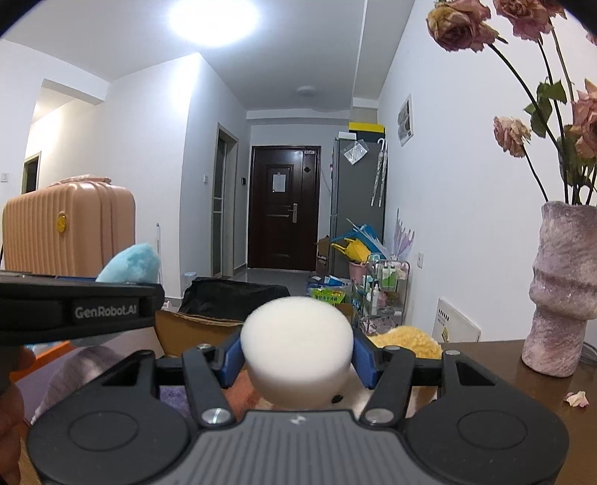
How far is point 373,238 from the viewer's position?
227.9 centimetres

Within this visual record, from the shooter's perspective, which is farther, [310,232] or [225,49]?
[310,232]

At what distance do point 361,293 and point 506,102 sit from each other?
1819 mm

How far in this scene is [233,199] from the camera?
3.951 m

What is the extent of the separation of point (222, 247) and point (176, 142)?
5.907ft

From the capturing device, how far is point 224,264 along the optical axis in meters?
3.983

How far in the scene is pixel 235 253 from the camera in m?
4.294

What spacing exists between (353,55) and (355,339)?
322.3 centimetres

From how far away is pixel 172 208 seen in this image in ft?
8.142

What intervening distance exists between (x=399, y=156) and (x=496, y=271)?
1.676m

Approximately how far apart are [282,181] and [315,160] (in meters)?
0.653

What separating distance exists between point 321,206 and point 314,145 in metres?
1.053

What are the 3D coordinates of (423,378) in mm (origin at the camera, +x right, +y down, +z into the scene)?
(45, 40, 89)

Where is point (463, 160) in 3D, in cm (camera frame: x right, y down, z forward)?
(72.4, -47.8, 100.3)

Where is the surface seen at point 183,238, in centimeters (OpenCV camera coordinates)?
(-116.5, -31.5, 262.7)

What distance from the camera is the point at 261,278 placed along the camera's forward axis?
14.181 ft

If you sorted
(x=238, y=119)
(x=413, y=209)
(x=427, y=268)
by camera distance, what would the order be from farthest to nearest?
(x=238, y=119) → (x=413, y=209) → (x=427, y=268)

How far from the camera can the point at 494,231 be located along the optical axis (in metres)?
0.792

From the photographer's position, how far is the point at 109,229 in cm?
35.2

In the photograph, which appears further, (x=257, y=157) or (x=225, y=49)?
(x=257, y=157)

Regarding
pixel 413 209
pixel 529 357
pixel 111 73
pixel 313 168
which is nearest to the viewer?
pixel 529 357

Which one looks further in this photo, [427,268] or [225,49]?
[225,49]

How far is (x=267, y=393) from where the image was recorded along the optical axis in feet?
0.370
